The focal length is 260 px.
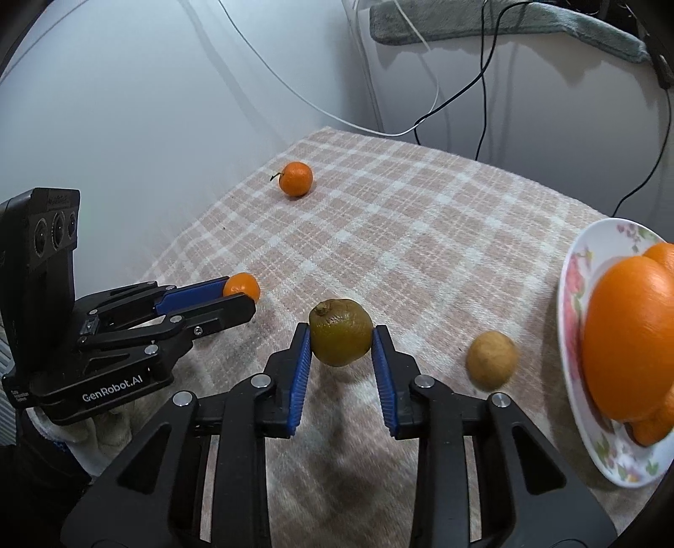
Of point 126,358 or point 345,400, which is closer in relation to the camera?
point 126,358

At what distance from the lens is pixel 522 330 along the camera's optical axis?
0.122 metres

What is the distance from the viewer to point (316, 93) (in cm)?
35.8

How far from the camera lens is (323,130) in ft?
1.221

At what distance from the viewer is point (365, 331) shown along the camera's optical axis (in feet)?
0.370

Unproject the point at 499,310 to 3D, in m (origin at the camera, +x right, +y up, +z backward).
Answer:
(0.098, -0.027, -0.135)

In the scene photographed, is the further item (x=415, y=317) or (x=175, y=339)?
(x=415, y=317)

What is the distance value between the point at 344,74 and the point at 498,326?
1.491ft

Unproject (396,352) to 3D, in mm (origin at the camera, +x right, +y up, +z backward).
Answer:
(23, -34, -97)

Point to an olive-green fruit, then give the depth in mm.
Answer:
(341, 329), 109 mm

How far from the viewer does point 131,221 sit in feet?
0.824

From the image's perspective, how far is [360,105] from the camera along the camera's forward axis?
0.428 m

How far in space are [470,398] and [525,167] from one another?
0.404 metres

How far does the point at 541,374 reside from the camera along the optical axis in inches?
4.03

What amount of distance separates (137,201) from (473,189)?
378mm

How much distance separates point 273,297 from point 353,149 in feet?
0.708

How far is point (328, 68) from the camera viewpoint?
0.345 meters

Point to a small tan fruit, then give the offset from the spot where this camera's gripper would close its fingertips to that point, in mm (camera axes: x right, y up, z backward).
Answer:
(492,358), offset (71, -7, 28)

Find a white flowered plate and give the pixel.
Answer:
(577, 269)

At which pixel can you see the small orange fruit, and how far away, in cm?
(242, 286), 16.0 cm

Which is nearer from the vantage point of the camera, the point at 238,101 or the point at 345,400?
the point at 345,400
